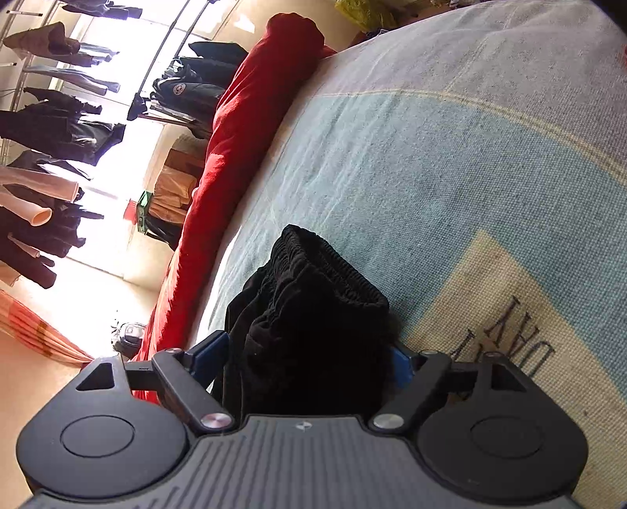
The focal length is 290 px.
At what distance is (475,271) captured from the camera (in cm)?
10.5

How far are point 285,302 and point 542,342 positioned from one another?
0.327ft

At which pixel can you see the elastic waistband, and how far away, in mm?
(333,266), 152 mm

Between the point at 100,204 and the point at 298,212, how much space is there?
2598 mm

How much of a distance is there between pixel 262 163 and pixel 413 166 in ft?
1.580

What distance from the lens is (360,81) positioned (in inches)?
10.97

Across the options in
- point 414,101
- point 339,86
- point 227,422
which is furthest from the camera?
point 339,86

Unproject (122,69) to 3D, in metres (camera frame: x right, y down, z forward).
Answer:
(-1.387, -1.522, 1.491)

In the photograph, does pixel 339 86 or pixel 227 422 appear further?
pixel 339 86

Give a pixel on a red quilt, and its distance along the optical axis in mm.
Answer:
[242, 129], 573 mm

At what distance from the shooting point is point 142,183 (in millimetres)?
2113

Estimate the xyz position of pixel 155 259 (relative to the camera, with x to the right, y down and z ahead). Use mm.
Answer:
(-1393, -96, 2477)

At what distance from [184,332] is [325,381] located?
0.755 m

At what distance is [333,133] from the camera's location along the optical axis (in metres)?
0.294

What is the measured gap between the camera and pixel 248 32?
1.677 metres

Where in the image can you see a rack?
(24, 73)

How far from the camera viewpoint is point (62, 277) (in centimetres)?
203.4

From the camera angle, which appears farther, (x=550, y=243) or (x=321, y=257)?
(x=321, y=257)

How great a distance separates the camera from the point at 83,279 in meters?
2.212

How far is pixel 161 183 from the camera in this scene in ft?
5.315
